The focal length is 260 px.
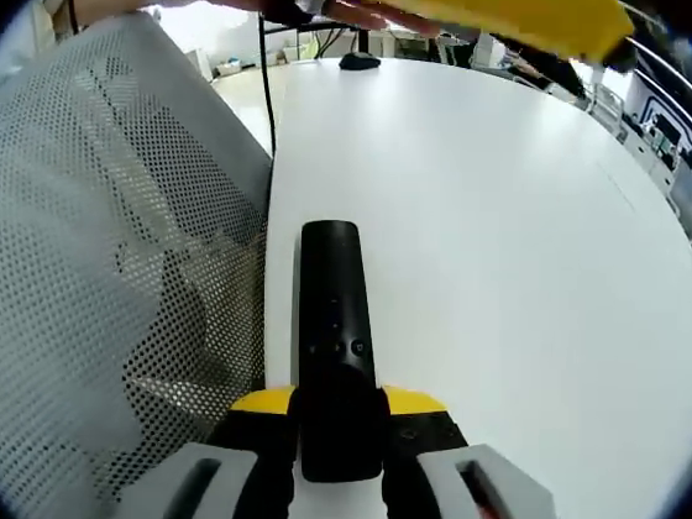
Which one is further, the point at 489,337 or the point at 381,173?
the point at 381,173

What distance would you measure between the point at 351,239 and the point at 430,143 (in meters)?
0.182

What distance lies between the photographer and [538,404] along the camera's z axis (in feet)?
0.365

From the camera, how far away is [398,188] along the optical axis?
21.7 centimetres

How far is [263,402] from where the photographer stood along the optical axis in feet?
0.286

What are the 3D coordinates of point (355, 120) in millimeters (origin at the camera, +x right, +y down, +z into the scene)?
(13, -176, 297)

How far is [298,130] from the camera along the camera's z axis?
28.3 cm

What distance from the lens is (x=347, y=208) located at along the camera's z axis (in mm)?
202

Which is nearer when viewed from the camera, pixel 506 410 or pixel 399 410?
pixel 399 410

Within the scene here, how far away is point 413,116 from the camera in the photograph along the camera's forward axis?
1.009 feet

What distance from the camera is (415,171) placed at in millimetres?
232

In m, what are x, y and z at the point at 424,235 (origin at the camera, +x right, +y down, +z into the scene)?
(0.058, -0.018, 0.186)

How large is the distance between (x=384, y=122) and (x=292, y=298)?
0.251 meters

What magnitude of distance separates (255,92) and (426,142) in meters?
3.477

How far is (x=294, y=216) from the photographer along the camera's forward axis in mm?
198

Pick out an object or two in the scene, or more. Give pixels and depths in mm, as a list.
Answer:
- white table [502,221]: 196 mm
- black remote [331,326]: 129 mm

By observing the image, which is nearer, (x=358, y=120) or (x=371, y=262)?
(x=371, y=262)

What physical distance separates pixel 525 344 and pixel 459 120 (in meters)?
0.313
